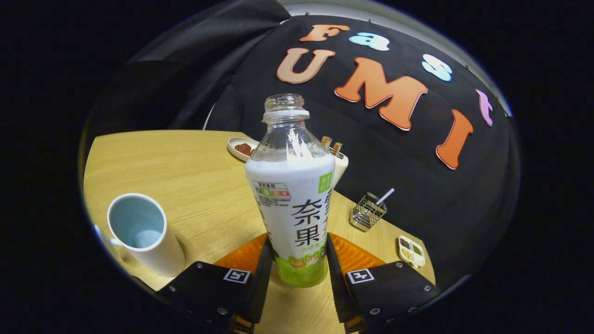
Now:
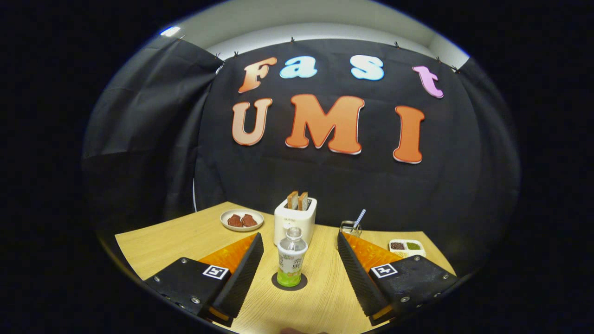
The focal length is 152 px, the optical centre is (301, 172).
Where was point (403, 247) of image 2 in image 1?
[409, 248]
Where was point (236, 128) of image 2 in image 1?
[284, 66]
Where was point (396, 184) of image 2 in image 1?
[426, 179]
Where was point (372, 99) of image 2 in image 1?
[435, 92]
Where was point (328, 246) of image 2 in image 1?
[341, 215]
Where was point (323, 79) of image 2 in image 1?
[393, 57]
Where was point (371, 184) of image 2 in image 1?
[405, 168]
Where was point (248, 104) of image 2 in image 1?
[306, 50]
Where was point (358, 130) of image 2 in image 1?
[413, 109]
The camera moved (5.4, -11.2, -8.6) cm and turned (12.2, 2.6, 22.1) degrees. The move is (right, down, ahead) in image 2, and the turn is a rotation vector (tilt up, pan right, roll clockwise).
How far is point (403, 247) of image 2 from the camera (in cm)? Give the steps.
Match in image 1: (409, 248)
Lens distortion: too large to triangulate
Depth by eye ≈ 37.6 cm
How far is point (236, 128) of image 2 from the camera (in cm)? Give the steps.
Match in image 1: (284, 66)
Lens distortion: too large to triangulate
Depth by eye ≈ 76.8 cm
